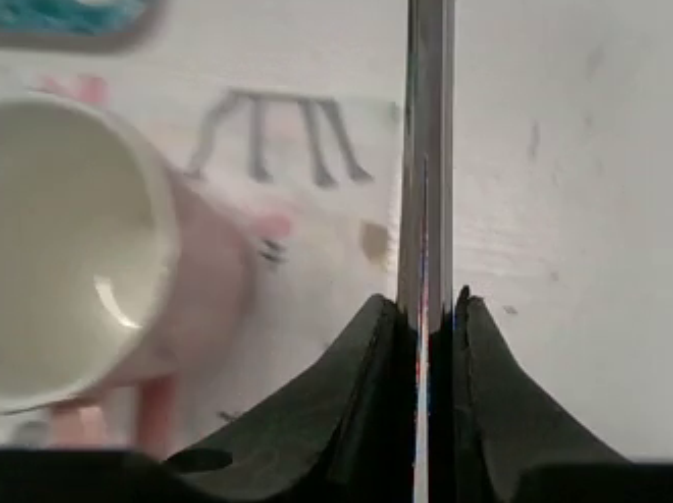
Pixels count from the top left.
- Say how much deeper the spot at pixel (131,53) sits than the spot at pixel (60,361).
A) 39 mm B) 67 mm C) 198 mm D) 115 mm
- D) 115 mm
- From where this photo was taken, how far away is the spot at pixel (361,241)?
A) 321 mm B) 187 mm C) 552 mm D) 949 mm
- A) 321 mm
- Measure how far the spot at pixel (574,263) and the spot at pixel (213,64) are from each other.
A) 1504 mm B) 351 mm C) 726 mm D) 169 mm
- D) 169 mm
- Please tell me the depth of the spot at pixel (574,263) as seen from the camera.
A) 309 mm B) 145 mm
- A) 309 mm
